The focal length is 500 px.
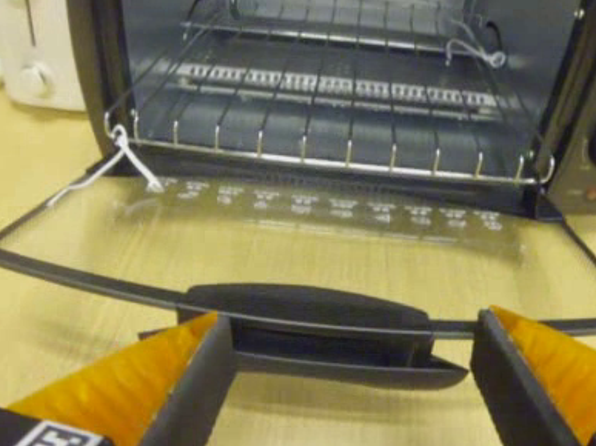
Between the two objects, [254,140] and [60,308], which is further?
[254,140]

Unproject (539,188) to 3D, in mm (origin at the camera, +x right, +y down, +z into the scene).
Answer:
(138, -19, 265)

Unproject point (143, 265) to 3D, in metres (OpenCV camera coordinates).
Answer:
(-0.080, 0.027, 0.256)

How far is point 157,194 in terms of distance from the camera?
11.56 inches

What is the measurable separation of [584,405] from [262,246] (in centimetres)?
20.0

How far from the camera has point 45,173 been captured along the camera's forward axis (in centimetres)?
30.3

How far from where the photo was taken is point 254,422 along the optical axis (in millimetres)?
202

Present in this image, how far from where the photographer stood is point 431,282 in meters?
0.260

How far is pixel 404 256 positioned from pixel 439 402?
0.317 feet

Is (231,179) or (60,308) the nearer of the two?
(60,308)

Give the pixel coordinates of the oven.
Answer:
[387,43]

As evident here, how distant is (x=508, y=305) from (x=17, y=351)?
0.248 meters

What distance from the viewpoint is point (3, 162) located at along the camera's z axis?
30.6cm

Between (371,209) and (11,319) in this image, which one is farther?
(371,209)

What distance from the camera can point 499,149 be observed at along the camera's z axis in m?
0.281

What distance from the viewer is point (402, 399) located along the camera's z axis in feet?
0.698

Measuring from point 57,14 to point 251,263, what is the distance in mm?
224

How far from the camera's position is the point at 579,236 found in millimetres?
287

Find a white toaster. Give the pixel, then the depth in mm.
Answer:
(33, 13), 281 mm

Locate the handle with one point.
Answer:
(310, 309)
